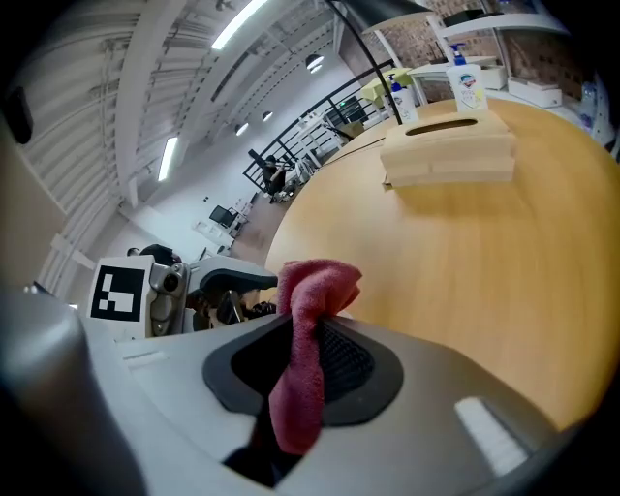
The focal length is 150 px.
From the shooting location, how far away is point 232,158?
4019 millimetres

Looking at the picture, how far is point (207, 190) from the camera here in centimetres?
365.8

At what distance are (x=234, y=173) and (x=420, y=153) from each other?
5.115 meters

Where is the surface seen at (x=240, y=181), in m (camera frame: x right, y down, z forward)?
(-2.144, -1.999, 4.223)

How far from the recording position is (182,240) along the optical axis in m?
3.114

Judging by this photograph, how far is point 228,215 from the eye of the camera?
3.744m

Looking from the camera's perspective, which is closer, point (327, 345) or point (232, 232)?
point (327, 345)

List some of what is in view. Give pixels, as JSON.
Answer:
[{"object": "wooden box", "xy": [448, 153]}]

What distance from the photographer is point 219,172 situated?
12.670ft

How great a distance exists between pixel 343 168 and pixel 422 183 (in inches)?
11.53

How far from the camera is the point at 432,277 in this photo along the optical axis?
5.71 inches

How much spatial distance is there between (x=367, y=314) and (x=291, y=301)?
0.429 ft

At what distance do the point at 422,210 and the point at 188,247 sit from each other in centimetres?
445.1

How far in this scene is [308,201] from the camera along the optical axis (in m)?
0.481

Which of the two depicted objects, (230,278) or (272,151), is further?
(272,151)

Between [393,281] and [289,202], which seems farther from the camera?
[289,202]

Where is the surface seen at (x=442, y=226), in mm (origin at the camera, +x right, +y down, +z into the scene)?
(189, -25, 163)

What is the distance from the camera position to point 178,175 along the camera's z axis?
3138 mm
